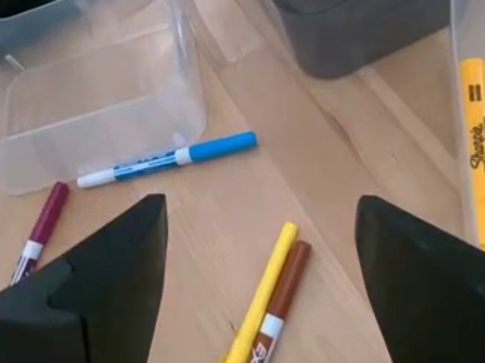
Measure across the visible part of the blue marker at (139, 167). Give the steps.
Real span ≈ 13.6 cm
Edges: (77, 184), (255, 138)
Span in pixels = √((255 - 77)² + (184 - 138)²) = 184 px
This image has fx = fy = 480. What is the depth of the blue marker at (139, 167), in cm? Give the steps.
Depth = focal length × real span / span in pixels = 480 × 13.6 / 184 = 35.5 cm
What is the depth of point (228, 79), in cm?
37.1
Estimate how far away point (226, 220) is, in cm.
32.0
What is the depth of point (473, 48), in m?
0.324
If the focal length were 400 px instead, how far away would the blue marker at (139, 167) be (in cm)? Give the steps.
Depth = focal length × real span / span in pixels = 400 × 13.6 / 184 = 29.6 cm
